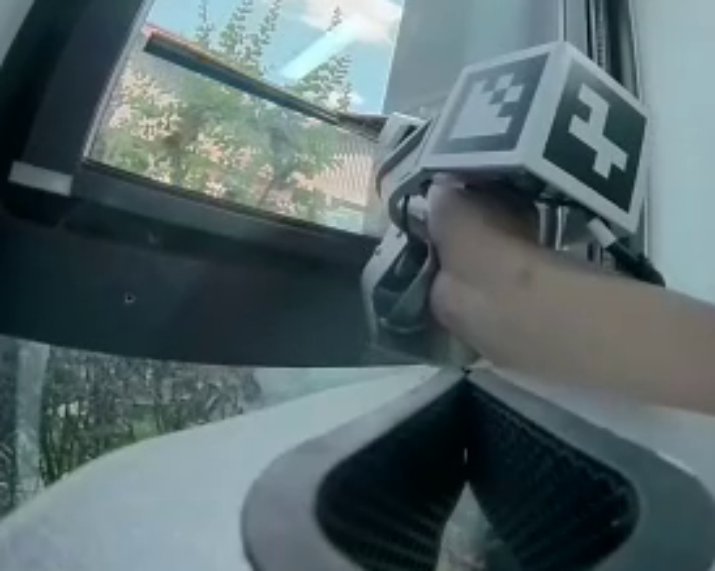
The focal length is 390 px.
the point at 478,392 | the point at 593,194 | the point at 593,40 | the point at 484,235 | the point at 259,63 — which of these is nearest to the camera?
the point at 478,392

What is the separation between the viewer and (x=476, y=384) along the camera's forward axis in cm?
10.3

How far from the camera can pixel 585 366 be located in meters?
0.142

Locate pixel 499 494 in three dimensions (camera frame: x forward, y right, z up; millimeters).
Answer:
(99, 34, -57)

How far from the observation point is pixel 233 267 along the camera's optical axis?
245mm

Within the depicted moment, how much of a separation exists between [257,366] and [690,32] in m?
0.850

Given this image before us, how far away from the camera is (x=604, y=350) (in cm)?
13.6

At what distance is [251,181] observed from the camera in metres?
0.369

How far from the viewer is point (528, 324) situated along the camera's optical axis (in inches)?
6.12

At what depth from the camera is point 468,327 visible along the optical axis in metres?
0.184

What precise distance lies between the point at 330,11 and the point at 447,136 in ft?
1.111

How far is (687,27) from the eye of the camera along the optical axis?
0.453 metres

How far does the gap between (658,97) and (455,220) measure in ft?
2.170

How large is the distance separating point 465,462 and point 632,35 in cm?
84.1

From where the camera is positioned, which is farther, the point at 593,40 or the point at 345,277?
the point at 593,40

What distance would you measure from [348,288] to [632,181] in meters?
0.205

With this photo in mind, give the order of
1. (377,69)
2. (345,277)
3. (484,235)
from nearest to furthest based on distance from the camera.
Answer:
(484,235) < (345,277) < (377,69)

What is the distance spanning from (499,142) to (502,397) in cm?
9.7

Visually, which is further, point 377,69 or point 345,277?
point 377,69

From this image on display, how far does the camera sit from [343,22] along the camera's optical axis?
1.313ft

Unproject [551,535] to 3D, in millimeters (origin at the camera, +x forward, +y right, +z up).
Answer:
(79, 39, -59)

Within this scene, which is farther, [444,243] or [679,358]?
[444,243]

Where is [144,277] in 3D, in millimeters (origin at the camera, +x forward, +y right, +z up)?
(219, -117, 0)
